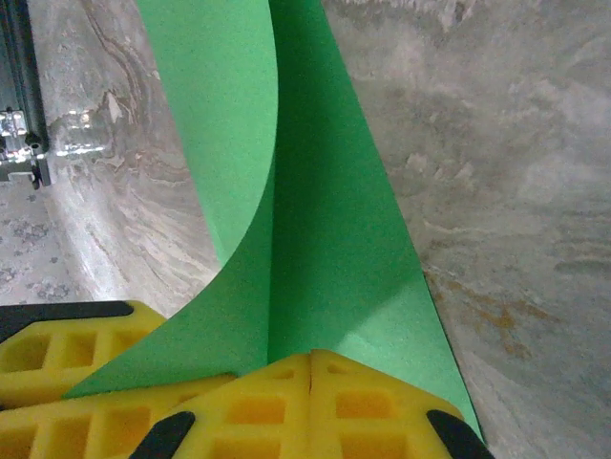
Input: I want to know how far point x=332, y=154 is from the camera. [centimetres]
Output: Its depth is about 10.6 centimetres.
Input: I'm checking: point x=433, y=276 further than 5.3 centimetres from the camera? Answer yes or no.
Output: Yes
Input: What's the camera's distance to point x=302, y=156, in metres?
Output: 0.115 metres from the camera.
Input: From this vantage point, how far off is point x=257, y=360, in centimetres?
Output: Around 11.1 centimetres.
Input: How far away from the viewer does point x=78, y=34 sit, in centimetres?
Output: It's 24.1 centimetres away.
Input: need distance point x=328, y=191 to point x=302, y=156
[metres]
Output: 0.014 metres
